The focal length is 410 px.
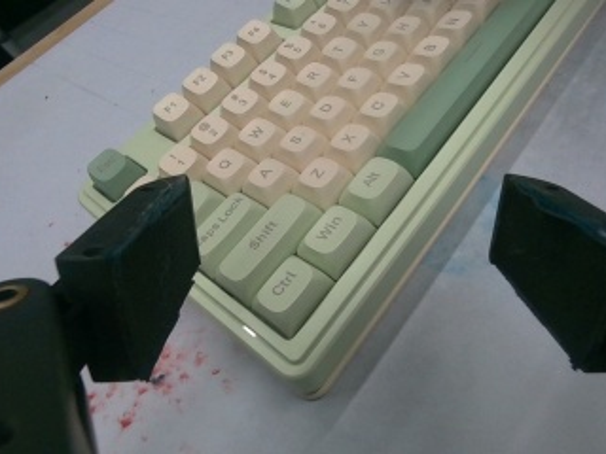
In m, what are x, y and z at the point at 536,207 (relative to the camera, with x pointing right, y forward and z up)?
(0.050, 0.086, 0.004)

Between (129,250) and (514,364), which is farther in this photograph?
(514,364)

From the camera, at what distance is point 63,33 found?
0.438 metres

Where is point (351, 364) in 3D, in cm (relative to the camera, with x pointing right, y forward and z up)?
(1.6, 13.7, -4.6)

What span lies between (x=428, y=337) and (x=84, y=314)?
0.102m

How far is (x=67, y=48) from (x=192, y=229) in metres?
0.349

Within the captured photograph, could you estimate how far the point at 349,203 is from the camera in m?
0.142

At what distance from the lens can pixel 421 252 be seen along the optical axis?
145mm

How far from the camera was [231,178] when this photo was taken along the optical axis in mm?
161

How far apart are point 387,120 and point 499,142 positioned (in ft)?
0.152

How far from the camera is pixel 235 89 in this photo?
18.4 cm

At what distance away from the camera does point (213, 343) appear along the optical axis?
15.8cm

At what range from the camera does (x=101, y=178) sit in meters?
0.174

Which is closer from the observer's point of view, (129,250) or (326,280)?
(129,250)

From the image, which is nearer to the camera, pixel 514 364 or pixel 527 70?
pixel 514 364

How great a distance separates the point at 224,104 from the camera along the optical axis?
0.180 metres

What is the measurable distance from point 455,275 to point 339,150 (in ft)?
0.200
